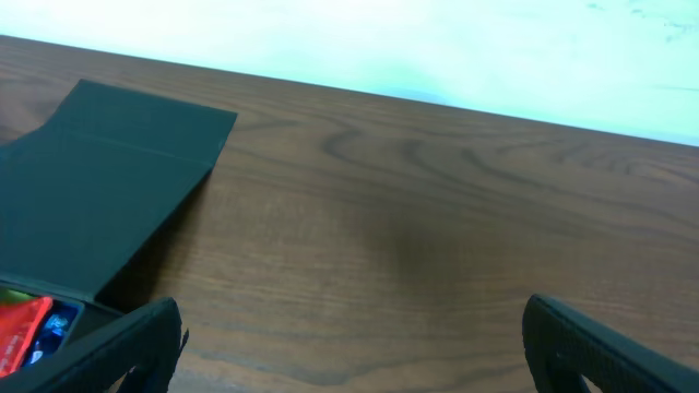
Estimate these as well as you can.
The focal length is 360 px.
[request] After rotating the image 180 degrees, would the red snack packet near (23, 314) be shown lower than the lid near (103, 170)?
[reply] no
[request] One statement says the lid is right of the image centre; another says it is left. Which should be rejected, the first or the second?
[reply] the first
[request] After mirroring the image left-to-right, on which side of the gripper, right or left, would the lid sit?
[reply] right
